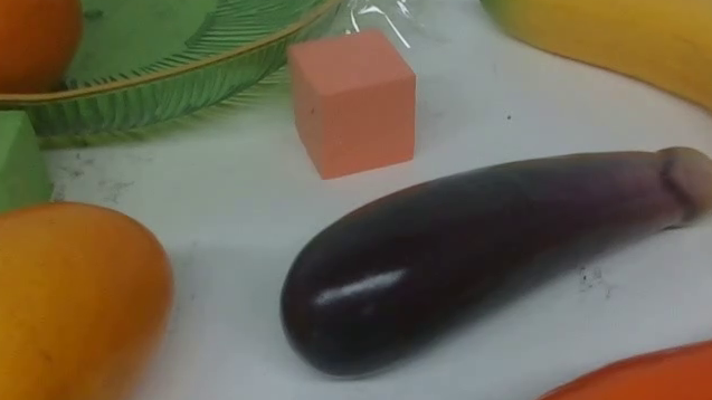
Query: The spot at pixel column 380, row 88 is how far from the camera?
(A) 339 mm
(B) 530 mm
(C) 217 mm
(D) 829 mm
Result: (A)
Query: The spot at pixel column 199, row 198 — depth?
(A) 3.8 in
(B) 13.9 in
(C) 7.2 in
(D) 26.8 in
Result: (B)
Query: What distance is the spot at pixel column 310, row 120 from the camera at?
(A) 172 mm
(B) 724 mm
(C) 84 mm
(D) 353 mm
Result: (D)
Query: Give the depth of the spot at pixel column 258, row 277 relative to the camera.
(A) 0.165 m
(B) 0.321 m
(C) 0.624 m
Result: (B)
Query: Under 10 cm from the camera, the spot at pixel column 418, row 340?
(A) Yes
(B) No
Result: (B)
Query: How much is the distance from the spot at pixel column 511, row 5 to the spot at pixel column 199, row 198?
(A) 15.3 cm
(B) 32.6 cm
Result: (A)
